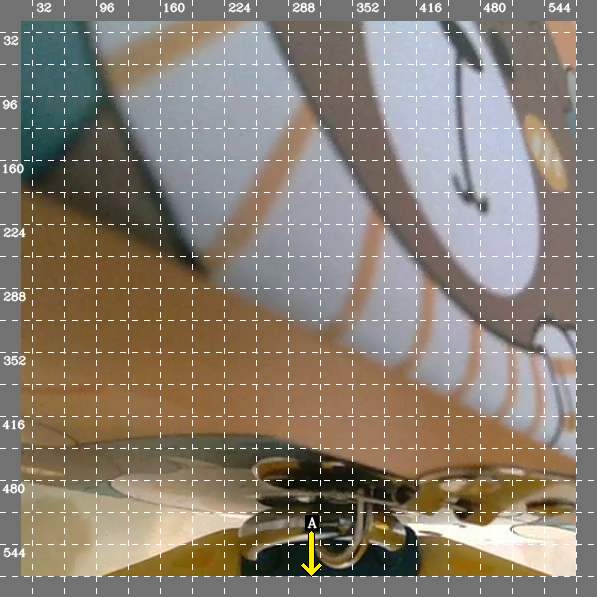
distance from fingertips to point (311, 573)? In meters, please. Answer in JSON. {"value_m": 0.014}
